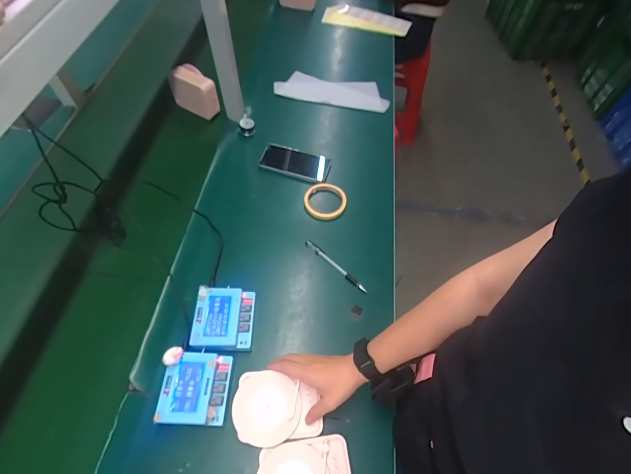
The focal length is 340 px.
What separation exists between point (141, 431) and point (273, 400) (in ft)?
0.704

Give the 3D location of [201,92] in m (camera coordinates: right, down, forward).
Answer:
(-0.290, -0.368, 0.867)

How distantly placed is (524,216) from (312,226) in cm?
141.8

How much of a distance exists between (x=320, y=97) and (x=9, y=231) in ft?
2.776

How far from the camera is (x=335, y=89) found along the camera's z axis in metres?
1.028

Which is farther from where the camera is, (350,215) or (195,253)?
(350,215)

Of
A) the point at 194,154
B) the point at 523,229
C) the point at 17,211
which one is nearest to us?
the point at 17,211

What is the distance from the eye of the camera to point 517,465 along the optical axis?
8.68 inches

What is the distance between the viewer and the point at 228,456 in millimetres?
523

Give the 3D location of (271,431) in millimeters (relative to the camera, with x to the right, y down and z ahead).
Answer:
(-64, 281, 493)

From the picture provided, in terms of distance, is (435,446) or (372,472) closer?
(435,446)

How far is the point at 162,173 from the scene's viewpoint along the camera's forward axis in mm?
1020

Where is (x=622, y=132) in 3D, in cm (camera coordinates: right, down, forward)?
(165.8, -56.4, 183.7)

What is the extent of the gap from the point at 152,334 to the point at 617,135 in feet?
7.958

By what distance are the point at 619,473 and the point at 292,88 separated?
3.431 feet

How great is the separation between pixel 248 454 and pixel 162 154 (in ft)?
2.696

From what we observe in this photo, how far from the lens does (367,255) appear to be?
71.8 cm

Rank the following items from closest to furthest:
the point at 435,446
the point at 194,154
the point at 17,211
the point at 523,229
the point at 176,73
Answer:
1. the point at 435,446
2. the point at 17,211
3. the point at 176,73
4. the point at 194,154
5. the point at 523,229

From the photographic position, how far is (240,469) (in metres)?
0.516

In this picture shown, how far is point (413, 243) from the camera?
1.757 meters

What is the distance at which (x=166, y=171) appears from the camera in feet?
3.344

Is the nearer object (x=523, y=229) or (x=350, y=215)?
(x=350, y=215)

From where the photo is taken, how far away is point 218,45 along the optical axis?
761mm
